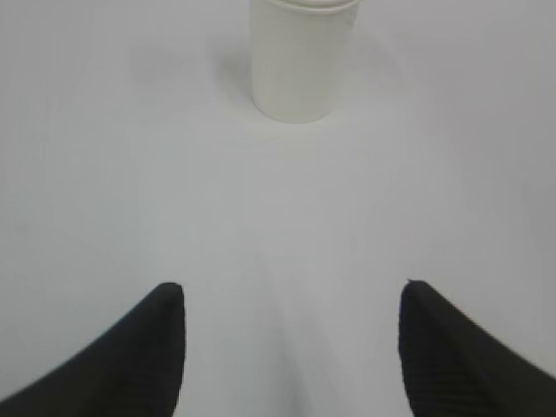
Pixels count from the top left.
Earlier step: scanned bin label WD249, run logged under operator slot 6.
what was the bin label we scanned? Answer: WD249
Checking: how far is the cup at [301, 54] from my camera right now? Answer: Approx. 26.1 cm
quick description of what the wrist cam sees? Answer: A pale, cup-like object sits at the top of a plain light surface, with two dark gripper fingers at the bottom corners.
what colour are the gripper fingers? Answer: Black or very dark grey
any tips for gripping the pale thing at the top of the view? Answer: Close on its sides gently, in case it's thin-walled and crushes easily.
